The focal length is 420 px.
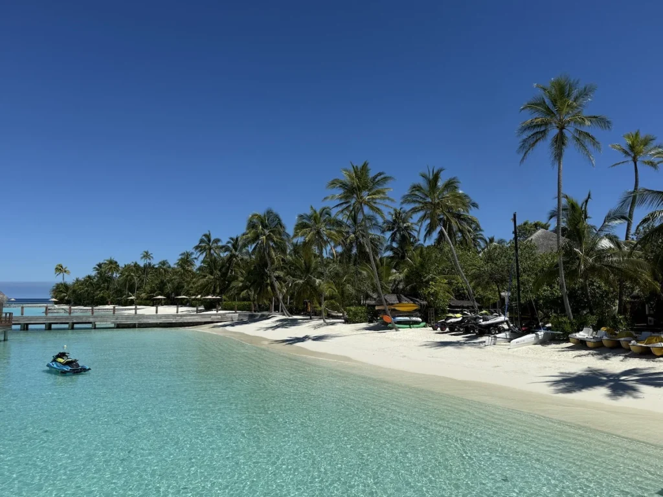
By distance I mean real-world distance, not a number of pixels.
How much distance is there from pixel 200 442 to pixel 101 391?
727 centimetres

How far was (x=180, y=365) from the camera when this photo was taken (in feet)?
65.8

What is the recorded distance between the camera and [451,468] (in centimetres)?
785

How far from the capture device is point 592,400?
11.5m

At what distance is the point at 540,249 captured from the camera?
1416 inches

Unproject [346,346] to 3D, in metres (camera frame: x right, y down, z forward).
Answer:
(0.85, 5.72, 24.45)

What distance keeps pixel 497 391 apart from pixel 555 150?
502 inches

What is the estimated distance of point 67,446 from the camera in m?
9.30

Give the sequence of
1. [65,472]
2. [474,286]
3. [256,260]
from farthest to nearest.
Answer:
[256,260] → [474,286] → [65,472]

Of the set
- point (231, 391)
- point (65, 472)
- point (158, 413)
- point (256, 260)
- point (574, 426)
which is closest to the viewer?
point (65, 472)

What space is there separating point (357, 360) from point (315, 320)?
1744 centimetres

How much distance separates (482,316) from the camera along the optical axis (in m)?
23.2

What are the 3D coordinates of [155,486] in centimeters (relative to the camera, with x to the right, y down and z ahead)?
(-306, 415, 730)

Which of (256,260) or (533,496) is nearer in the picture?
(533,496)

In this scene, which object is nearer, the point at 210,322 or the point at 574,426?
the point at 574,426

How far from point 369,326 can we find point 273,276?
13.8 meters

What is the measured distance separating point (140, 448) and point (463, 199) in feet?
86.2

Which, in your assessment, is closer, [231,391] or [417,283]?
[231,391]

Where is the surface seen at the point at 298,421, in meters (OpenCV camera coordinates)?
(-0.84, 4.46, 10.79)

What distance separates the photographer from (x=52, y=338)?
33.2 m

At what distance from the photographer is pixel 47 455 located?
28.9 ft

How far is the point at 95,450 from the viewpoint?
29.5 feet

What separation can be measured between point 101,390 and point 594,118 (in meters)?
23.6
